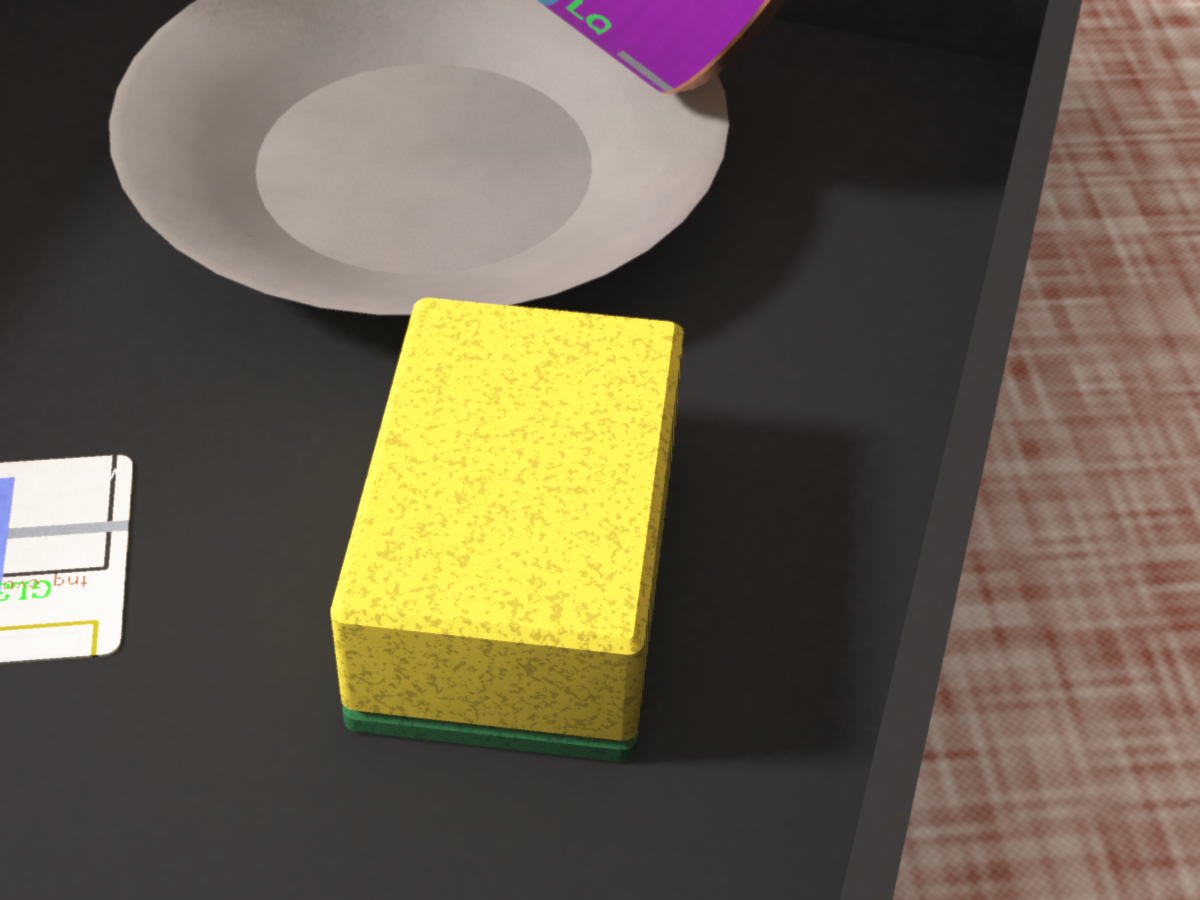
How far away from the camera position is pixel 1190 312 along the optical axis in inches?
18.08

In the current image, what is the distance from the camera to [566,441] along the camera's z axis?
370 mm

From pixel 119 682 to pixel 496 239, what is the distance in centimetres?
14.7

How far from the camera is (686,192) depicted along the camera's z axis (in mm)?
448

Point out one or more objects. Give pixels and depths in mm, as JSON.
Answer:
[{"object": "sponge", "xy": [512, 532], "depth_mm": 353}]

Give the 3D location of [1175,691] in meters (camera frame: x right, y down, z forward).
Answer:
(0.115, 0.048, 0.381)

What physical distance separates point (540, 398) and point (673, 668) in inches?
2.35

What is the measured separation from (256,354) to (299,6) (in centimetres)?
11.8

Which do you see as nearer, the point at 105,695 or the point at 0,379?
the point at 105,695

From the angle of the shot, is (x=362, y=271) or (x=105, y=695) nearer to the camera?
(x=105, y=695)

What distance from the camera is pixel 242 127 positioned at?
48.3 cm

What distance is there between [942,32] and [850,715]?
0.229m

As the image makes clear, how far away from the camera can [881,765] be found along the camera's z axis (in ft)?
0.912

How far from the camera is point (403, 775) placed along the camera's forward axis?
1.179ft

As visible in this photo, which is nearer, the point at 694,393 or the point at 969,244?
the point at 694,393

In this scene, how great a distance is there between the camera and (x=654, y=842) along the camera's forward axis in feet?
1.151

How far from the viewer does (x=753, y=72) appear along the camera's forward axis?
1.695 feet

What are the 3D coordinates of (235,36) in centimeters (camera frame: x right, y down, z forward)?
(-9.5, -10.7, 49.5)
